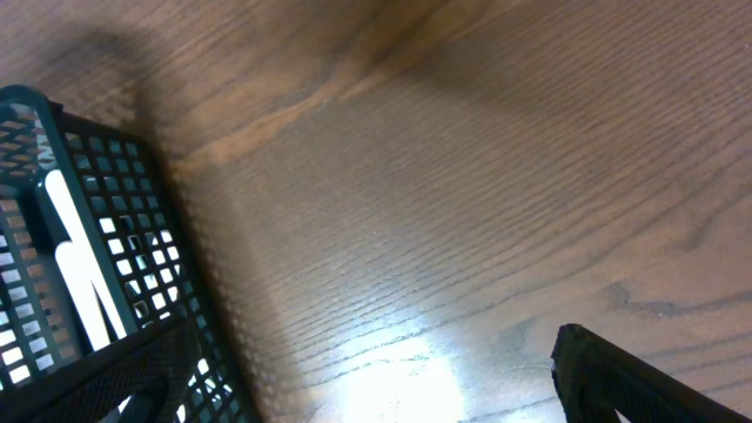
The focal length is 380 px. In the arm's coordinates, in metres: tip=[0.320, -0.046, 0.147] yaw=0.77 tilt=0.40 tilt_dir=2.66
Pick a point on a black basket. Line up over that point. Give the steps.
Black basket: pixel (53, 141)
Going straight down, the gripper lands at: (405, 251)
Offset right in the picture: about -0.174 m
Offset up in the picture: about 0.062 m
Picture right, in the arm's axes = (cos(yaw), sin(yaw)) = (cos(0.77), sin(0.77)) = (0.718, 0.696)
Picture up, in the arm's axes = (-sin(yaw), cos(yaw)) = (-0.696, 0.718)
Move = offset right * picture right + offset up * picture up = -0.174 * (0.718, 0.696) + 0.062 * (-0.696, 0.718) = (-0.168, -0.077) m
New position = tip + move = (0.320, -0.046) + (-0.168, -0.077) = (0.152, -0.123) m
Distance to move = sqrt((-0.168)^2 + (-0.077)^2) = 0.185 m
Lined up already (within 0.02 m)? 0.185 >= 0.02, so no
